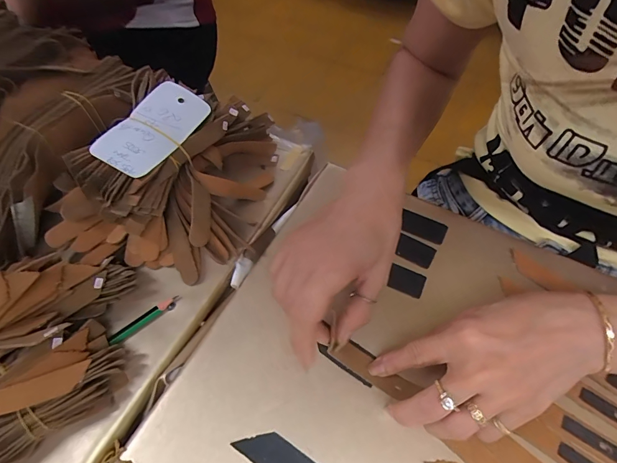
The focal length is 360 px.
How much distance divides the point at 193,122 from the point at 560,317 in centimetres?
32.1

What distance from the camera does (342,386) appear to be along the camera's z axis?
27.2 centimetres

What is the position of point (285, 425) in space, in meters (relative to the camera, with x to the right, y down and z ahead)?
(-0.016, 0.139, 0.260)

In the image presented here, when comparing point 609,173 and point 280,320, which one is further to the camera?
point 280,320

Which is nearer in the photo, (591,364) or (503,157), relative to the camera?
(591,364)

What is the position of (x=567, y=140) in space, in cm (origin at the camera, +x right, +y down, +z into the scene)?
(16.2, -5.7, 22.7)

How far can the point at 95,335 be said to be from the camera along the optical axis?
279 millimetres

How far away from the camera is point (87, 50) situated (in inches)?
16.57

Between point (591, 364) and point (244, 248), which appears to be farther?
point (244, 248)

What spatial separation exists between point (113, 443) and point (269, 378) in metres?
0.12

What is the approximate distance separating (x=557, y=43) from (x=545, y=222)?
0.629ft

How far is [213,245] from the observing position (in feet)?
1.06

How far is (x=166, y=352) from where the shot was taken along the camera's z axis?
0.946 ft

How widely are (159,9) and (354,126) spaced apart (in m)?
1.35

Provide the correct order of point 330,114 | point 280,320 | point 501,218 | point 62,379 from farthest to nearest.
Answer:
1. point 330,114
2. point 501,218
3. point 280,320
4. point 62,379

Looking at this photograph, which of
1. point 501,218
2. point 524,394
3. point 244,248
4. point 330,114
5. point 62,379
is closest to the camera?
point 524,394

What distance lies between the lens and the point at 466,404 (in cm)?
21.5

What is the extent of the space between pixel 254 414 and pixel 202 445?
40 mm

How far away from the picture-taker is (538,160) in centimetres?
24.5

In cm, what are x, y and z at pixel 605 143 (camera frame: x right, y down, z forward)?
(17.5, -5.2, 21.3)

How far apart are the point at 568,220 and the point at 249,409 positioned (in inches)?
12.50

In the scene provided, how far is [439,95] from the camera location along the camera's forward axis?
36.0 cm

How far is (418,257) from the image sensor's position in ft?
1.08
